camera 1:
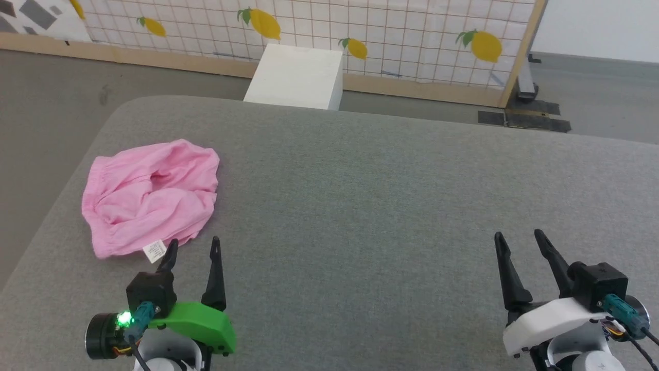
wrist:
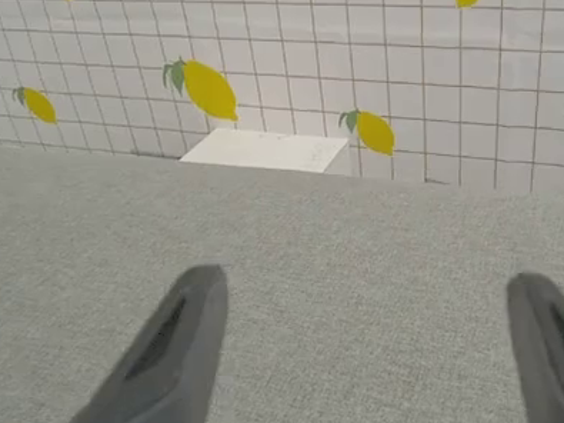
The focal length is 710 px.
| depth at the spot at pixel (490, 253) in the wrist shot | 354mm. |
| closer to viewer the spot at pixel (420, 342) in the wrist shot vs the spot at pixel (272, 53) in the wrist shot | The spot at pixel (420, 342) in the wrist shot. |
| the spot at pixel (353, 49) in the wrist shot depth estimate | 915mm. |
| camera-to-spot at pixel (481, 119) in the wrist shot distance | 890mm. |
